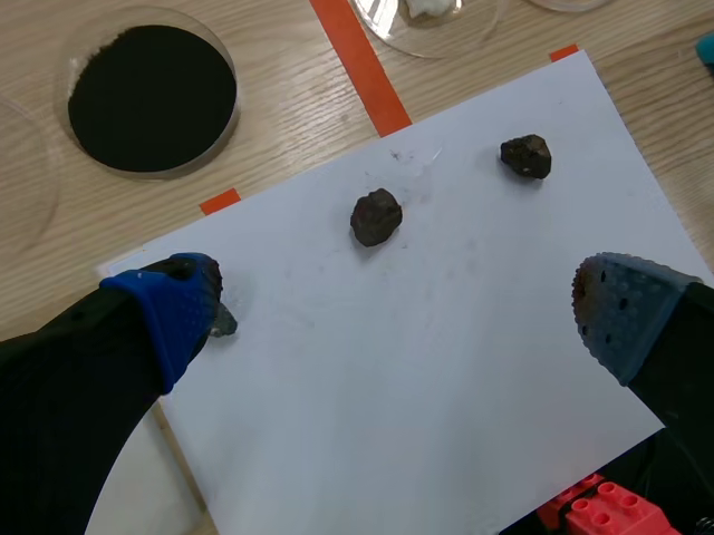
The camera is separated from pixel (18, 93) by 21.8 cm.
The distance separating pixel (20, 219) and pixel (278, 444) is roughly 16.6 cm.
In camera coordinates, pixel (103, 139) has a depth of 21.7 cm.
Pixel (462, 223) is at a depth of 23.8 cm.
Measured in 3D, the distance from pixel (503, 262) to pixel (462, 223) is 3.1 cm.
